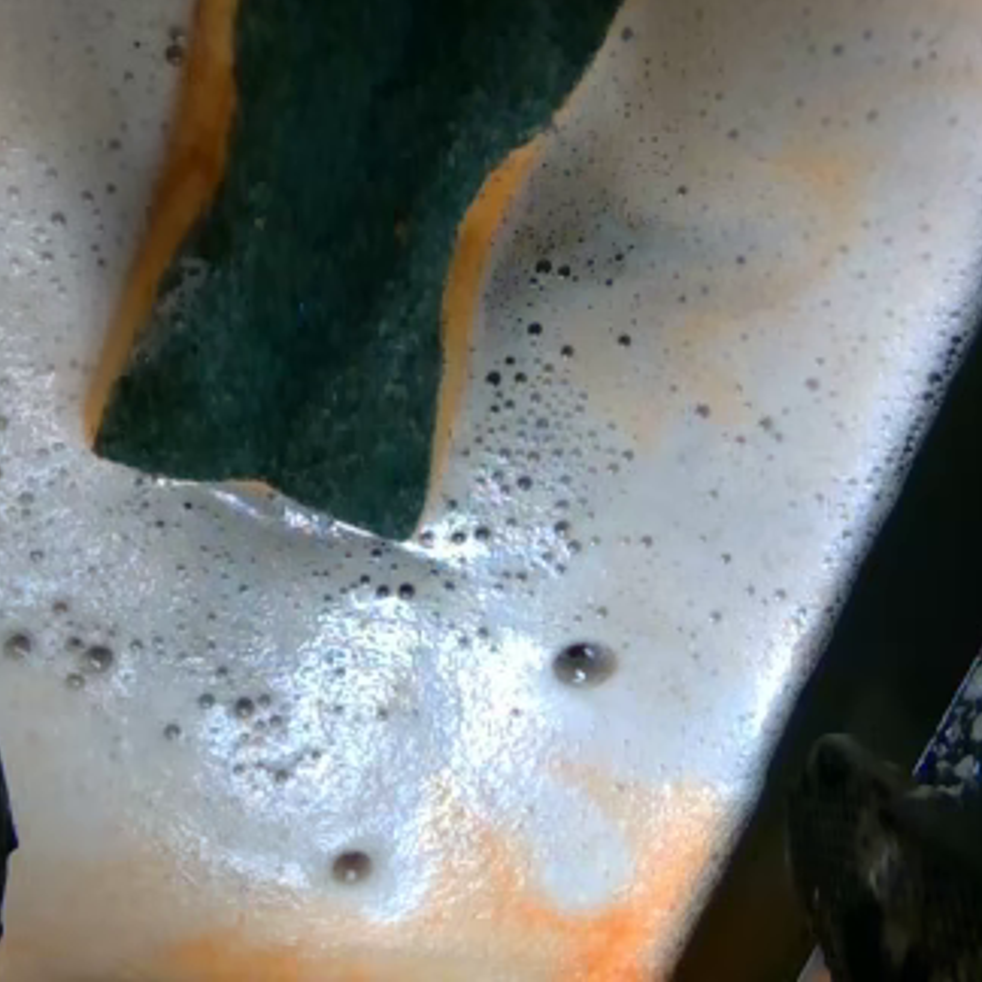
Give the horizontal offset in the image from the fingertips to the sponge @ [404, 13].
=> Right by 0.1 cm
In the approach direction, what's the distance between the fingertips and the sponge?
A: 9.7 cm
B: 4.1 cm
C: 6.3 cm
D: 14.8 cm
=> C
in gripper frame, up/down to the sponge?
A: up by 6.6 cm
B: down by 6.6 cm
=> A
